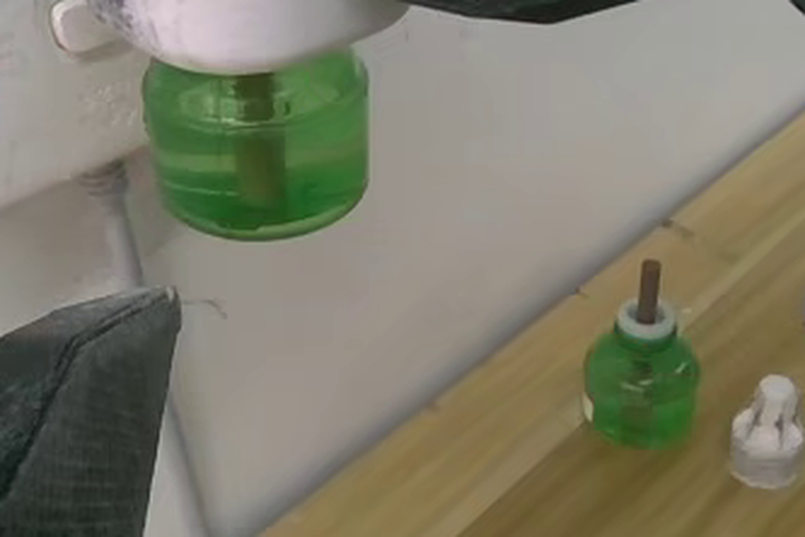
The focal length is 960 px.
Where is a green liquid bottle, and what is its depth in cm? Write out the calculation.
Pixel: (257, 153)
Edge pixels: (153, 153), (366, 142)
Apparent size = √((366 - 153)² + (153 - 142)²) = 213 px
True size ≈ 4.0 cm
Distance from the camera = focal length × true size / apparent size = 960 × 4.0 / 213 = 18.0 cm
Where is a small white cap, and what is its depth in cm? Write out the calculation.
Pixel: (767, 431)
Edge pixels: (731, 431), (803, 431)
Apparent size = 803 - 731 = 72 px
True size ≈ 2.5 cm
Distance from the camera = focal length × true size / apparent size = 960 × 2.5 / 72 = 33.3 cm
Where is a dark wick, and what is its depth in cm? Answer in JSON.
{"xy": [649, 267], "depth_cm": 34.1}
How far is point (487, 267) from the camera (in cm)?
39.5
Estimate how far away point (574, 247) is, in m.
0.44
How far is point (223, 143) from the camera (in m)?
0.17
